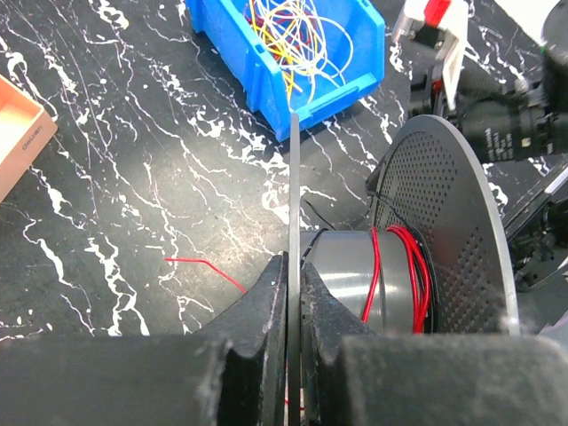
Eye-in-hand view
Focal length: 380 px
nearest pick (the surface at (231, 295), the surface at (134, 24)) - the surface at (231, 295)
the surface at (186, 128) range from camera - 472 mm
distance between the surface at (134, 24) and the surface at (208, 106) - 150 mm
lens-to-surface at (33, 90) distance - 456 mm
